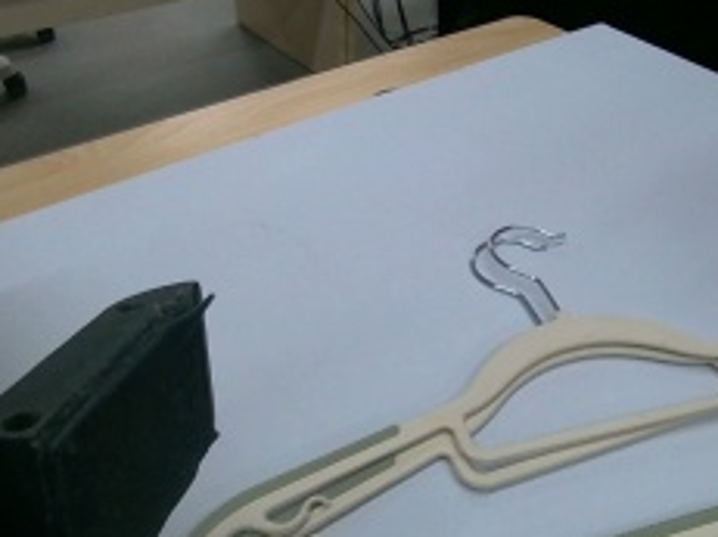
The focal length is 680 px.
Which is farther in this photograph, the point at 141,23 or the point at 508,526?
the point at 141,23

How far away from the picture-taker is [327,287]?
377 millimetres

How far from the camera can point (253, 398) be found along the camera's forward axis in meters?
0.320

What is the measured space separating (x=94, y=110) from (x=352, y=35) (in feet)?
2.247

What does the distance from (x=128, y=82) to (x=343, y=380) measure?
5.776ft

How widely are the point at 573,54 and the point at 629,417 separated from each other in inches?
16.44

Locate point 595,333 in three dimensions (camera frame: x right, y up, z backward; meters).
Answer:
(0.124, -0.034, -0.342)

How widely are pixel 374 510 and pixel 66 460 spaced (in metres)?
0.227

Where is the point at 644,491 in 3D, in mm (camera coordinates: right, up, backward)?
(122, -96, -277)

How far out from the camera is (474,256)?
0.395 metres

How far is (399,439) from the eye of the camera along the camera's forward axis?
0.979 ft

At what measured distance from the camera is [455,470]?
11.28 inches

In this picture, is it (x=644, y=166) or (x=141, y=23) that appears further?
(x=141, y=23)

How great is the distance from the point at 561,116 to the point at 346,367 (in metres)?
0.304

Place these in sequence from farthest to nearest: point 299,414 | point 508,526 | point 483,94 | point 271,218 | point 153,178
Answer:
point 483,94 → point 153,178 → point 271,218 → point 299,414 → point 508,526

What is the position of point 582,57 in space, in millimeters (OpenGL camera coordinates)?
(208, 196, -610)

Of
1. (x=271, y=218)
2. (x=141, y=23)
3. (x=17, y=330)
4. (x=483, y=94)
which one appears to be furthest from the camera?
(x=141, y=23)

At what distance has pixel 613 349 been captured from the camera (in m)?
0.338

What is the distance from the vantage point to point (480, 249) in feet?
1.310

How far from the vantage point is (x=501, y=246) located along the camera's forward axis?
1.322ft

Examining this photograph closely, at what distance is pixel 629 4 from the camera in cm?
113.7

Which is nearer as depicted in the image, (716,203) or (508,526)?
(508,526)

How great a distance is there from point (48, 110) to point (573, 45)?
1519 millimetres
